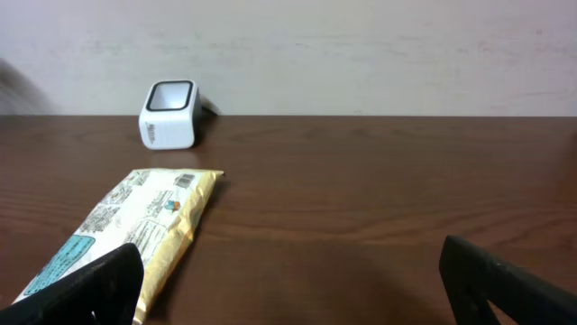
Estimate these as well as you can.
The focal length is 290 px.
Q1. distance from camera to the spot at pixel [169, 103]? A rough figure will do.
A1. 50 centimeters.

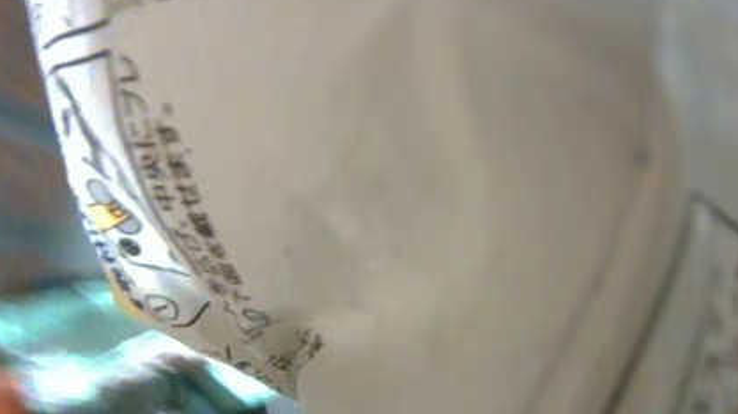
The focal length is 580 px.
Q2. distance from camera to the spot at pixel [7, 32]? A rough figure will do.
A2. 16 centimeters.

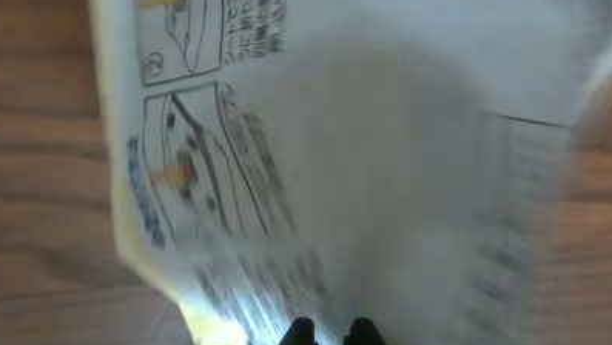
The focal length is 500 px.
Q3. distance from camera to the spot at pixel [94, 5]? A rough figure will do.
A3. 12 centimeters.

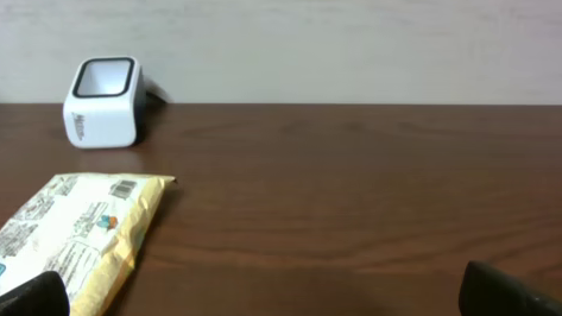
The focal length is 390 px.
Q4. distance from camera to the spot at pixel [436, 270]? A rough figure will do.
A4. 31 centimeters.

